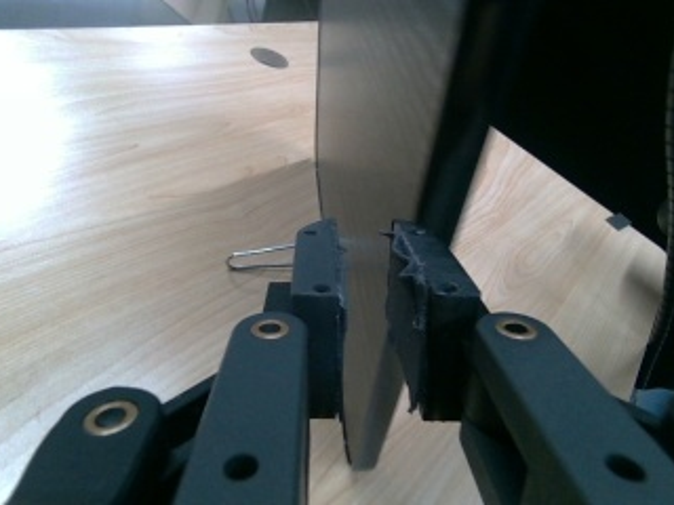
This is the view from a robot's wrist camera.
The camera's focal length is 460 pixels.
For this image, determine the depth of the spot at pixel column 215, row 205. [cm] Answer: About 35.0 cm
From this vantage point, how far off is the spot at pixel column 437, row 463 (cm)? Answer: About 27.3 cm
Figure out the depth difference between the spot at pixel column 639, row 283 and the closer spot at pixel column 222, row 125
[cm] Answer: About 9.4 cm
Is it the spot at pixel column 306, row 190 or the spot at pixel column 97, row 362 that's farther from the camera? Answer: The spot at pixel column 306, row 190
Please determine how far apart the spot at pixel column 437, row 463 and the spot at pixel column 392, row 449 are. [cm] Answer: About 2.9 cm
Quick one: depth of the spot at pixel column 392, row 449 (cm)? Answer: About 26.8 cm
